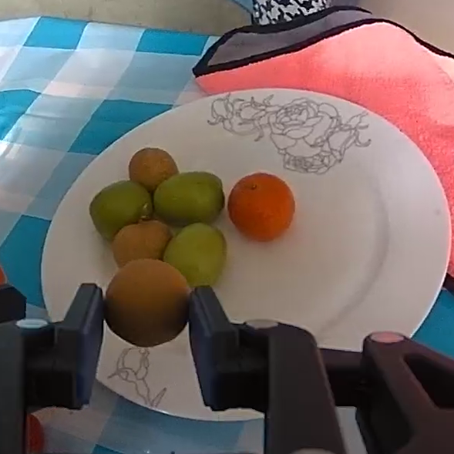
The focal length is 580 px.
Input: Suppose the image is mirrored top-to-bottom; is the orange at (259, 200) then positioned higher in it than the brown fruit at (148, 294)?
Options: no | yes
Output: no
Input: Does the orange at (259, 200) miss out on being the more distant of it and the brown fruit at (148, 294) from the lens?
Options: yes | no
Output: no
